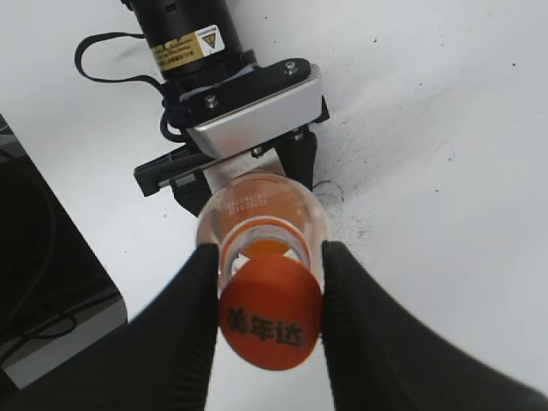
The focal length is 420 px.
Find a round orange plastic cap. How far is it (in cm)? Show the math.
Location: (271, 301)
Edges: (270, 255), (270, 369)
Apparent span = 369 - 255 = 114 px
Physical span ≈ 2.8 cm
Depth = focal length * physical span / apparent span = 420 * 2.8 / 114 = 10.3 cm
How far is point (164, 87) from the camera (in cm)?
26.2
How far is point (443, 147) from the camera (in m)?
0.357
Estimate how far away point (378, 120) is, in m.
0.355
